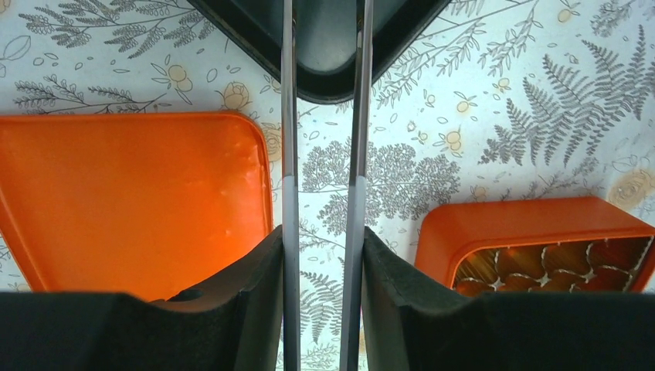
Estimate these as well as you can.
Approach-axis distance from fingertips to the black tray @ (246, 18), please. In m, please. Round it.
0.13 m
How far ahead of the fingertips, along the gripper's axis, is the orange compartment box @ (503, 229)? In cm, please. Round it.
6 cm
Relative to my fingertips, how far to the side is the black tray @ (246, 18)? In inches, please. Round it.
2 in to the left
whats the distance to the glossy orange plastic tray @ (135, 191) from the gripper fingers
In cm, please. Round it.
17 cm
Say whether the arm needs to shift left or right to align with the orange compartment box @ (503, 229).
right
